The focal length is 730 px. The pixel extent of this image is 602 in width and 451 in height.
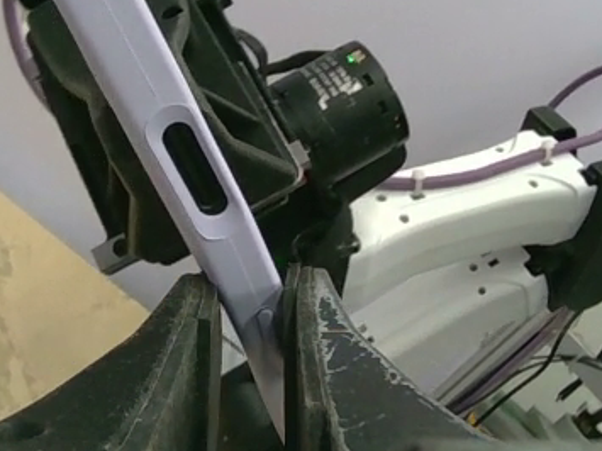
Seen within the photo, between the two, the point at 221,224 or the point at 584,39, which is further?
the point at 584,39

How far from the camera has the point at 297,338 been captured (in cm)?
10.7

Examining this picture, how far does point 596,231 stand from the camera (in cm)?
46.8

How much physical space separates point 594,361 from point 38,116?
0.662m

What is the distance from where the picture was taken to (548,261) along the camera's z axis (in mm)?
498

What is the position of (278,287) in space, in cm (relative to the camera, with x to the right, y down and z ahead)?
(-0.4, 1.1, 13.9)

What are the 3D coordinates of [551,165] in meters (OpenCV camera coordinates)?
(0.159, -0.039, 0.462)

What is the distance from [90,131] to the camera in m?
0.238

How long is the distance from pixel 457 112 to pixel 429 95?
0.034m

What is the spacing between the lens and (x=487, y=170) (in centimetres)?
44.8

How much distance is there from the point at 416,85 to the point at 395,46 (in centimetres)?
4.5

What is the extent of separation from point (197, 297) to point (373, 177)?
246 millimetres

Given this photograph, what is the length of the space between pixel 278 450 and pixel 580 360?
0.474 meters

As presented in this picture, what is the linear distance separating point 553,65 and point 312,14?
0.815ft

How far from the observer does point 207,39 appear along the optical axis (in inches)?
9.63

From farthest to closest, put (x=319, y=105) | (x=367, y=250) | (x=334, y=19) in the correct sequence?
1. (x=334, y=19)
2. (x=367, y=250)
3. (x=319, y=105)

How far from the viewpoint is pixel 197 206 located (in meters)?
0.127

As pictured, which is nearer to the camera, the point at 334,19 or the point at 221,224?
the point at 221,224

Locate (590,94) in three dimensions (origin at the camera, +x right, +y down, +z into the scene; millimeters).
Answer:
(296, -134, 735)

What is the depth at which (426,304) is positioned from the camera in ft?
1.665

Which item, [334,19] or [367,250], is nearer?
[367,250]

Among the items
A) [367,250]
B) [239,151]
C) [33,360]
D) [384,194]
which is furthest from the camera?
[33,360]

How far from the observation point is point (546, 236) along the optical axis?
0.466 meters
